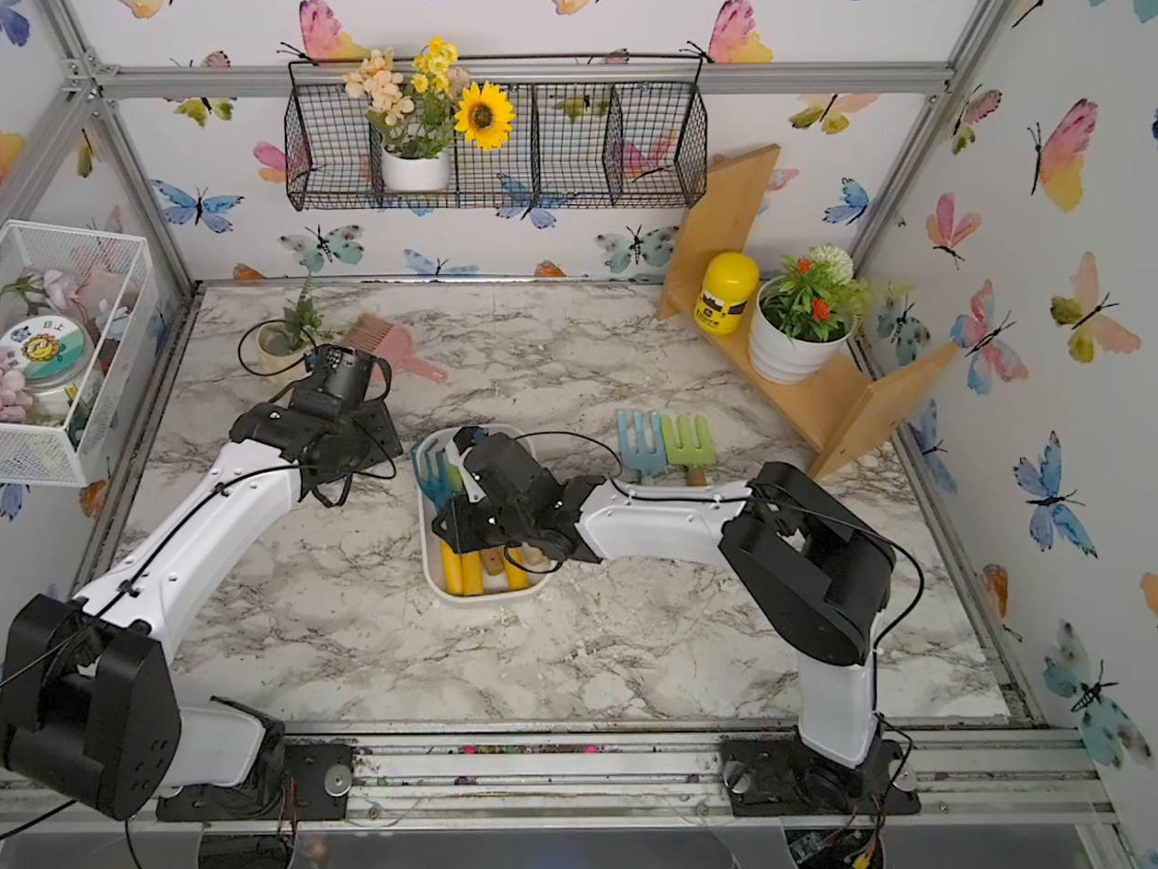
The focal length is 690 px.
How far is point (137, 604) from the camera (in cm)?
44.1
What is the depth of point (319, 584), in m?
0.899
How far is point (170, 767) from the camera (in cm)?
46.8
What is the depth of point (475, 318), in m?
1.191
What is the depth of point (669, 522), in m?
0.597
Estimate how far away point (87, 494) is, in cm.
98.7
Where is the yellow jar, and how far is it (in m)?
(731, 277), 0.995 m
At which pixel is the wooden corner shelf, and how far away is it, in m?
(831, 417), 0.956 m
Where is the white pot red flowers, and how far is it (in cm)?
(804, 312), 88.5 cm
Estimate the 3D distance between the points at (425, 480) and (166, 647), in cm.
49.5
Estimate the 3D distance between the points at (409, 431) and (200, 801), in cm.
50.9
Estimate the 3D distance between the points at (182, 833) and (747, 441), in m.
0.858
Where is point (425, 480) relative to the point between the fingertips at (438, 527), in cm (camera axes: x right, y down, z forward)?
-1.8, -5.7, 1.5
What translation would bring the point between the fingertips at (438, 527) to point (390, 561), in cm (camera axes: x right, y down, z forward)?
-6.4, 5.0, 1.4
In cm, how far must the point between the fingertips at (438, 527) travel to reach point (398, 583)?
8.8
